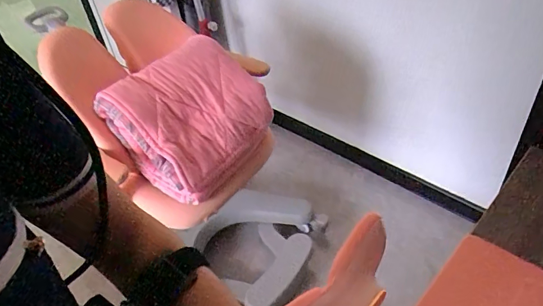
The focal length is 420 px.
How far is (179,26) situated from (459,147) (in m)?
0.954

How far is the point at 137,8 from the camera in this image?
1.043 m

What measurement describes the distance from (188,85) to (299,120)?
95.5 centimetres

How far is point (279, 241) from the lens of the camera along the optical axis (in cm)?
140.3

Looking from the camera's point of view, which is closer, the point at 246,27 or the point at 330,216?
the point at 330,216

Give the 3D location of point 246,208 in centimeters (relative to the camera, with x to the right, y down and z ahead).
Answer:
(-8.8, 19.8, 147.3)

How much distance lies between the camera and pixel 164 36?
1025 mm

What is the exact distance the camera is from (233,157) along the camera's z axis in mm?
996

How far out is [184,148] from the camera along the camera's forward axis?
917mm

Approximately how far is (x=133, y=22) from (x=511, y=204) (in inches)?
35.66

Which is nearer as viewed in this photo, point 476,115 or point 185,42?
point 185,42

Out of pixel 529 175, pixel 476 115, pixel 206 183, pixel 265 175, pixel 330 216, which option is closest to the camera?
pixel 529 175

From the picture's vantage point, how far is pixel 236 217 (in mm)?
1453

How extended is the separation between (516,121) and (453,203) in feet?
1.509

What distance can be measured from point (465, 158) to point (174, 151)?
3.175 feet

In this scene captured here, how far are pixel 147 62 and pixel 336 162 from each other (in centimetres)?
101.4

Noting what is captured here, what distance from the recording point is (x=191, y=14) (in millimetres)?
1588

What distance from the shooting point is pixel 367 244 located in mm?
439

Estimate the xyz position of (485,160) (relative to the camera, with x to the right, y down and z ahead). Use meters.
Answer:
(0.671, 0.022, 1.303)

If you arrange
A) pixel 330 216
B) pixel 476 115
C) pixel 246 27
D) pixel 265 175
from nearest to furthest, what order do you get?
1. pixel 476 115
2. pixel 330 216
3. pixel 246 27
4. pixel 265 175

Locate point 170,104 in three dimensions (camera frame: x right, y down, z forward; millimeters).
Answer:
(-229, -110, 940)

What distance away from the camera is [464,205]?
4.777 ft

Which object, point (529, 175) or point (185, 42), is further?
point (185, 42)
